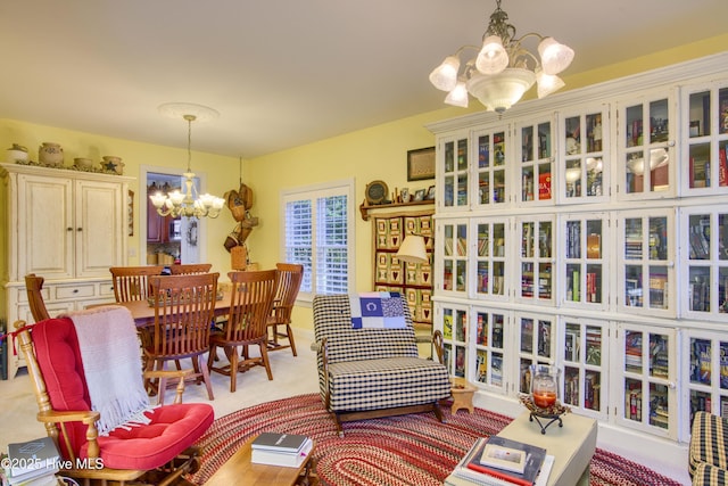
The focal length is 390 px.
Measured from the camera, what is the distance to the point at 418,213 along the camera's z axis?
4.01m

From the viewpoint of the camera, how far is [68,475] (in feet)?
5.45

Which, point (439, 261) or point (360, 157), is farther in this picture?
point (360, 157)

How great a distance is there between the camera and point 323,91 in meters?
3.43

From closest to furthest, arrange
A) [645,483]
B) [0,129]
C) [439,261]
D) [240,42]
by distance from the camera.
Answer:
[645,483], [240,42], [439,261], [0,129]

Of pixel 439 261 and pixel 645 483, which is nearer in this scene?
pixel 645 483

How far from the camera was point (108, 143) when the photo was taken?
4828 millimetres

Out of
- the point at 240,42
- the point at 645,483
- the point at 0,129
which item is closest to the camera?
the point at 645,483

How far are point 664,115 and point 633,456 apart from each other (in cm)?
216

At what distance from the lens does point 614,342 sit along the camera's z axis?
2.57 metres

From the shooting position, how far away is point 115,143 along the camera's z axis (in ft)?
16.0

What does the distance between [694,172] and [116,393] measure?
3.53 metres

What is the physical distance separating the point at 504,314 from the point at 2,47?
4.05 meters

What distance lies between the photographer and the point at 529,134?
118 inches

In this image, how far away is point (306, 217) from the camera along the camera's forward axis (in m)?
5.45

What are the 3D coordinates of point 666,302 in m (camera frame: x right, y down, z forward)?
(1.88, 0.37, 2.41)

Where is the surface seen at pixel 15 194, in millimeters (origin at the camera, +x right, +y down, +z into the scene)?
(-3487, -489, 3865)

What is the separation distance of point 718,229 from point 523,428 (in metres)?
1.65

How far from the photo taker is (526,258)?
2986mm

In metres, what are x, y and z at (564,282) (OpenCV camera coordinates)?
(1.46, 0.29, 2.81)

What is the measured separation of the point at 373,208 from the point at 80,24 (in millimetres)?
2970

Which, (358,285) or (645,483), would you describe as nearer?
(645,483)

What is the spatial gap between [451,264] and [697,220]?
1.68 m
